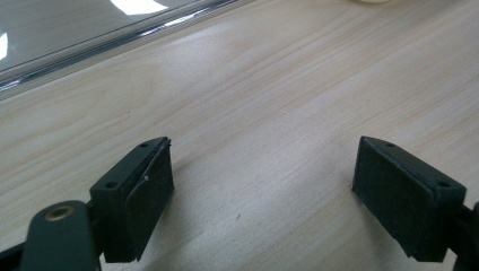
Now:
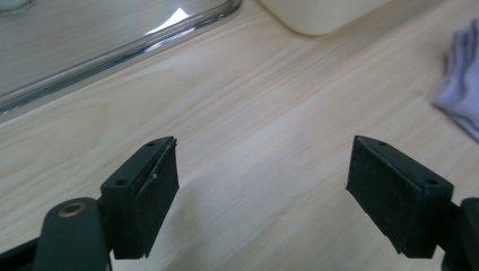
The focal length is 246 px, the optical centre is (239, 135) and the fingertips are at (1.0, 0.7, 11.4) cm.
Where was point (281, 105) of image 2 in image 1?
[343, 70]
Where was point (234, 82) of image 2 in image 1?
[290, 47]
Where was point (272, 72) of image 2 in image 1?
[331, 38]
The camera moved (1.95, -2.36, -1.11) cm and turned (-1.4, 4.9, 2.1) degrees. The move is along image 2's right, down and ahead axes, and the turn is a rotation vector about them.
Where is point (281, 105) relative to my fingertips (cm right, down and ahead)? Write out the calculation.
In image 1: (343, 70)
Lens distortion: small
Without the rotation = (343, 70) rotated by (1.4, -4.9, -2.1) degrees = (317, 62)
Shift in y = 62 - 105 = -43 px
Pixels from centre = 62 - 135 = -73 px
Depth = (focal length * move down - pixels from centre * move ahead) / shift = (246 * (-2.36) - (-73) * (-1.11)) / (-43) = (-580.56 - 81.03) / (-43) = -661.59 / (-43) = 15.4 cm
Right of the camera = (x - centre x) * depth / focal length = (281 - 239) * 15.4 / 246 = 2.6 cm
Down from the camera = (y - centre y) * depth / focal length = (105 - 135) * 15.4 / 246 = -1.9 cm
Offset = (right, down, depth) - fingertips = (2.6, -1.9, 15.4) - (1.0, 0.7, 11.4) = (1.6, -2.6, 4.0) cm
If I closed now, would that point be between the fingertips? no
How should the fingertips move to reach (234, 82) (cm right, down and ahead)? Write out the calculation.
In image 1: (290, 47)
Lens distortion: small
Without the rotation = (290, 47) rotated by (1.4, -4.9, -2.1) degrees = (265, 40)
Shift in y = 40 - 82 = -42 px
Pixels from centre = 40 - 135 = -95 px
Depth = (focal length * move down - pixels from centre * move ahead) / shift = (246 * (-2.36) - (-95) * (-1.11)) / (-42) = (-580.56 - 105.45) / (-42) = -686.01 / (-42) = 16.3 cm
Right of the camera = (x - centre x) * depth / focal length = (234 - 239) * 16.3 / 246 = -0.3 cm
Down from the camera = (y - centre y) * depth / focal length = (82 - 135) * 16.3 / 246 = -3.5 cm
Offset = (right, down, depth) - fingertips = (-0.3, -3.5, 16.3) - (1.0, 0.7, 11.4) = (-1.3, -4.2, 4.9) cm
If I closed now, would that point be between the fingertips? no
